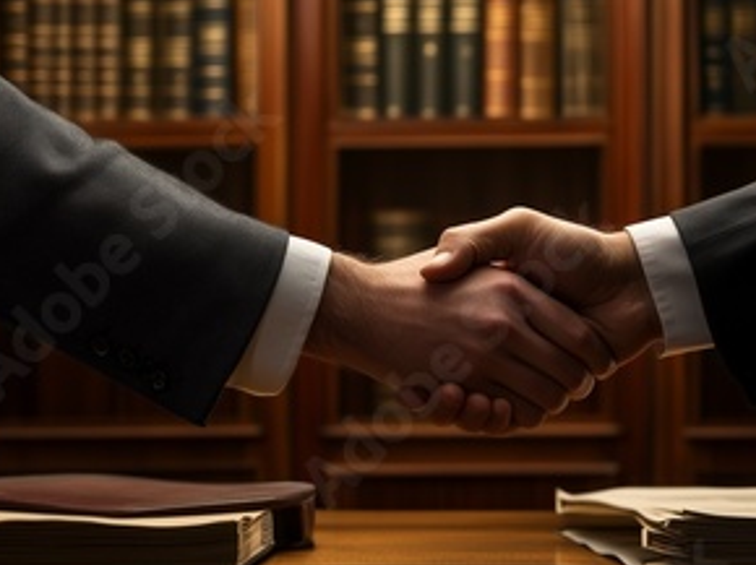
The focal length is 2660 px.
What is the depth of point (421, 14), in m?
4.168
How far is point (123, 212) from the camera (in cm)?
230.3
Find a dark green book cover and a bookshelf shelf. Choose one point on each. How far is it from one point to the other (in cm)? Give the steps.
Dark green book cover: at (361, 42), depth ≈ 415.2 cm
Bookshelf shelf: at (470, 134), depth ≈ 413.7 cm
Difference across the image ≈ 22.3 cm
Depth difference = 415.2 - 413.7 = 1.5 cm
Distance = √(difference across the image² + depth difference²) = √(22.3² + 1.5²) = 22.4 cm
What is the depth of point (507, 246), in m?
2.722
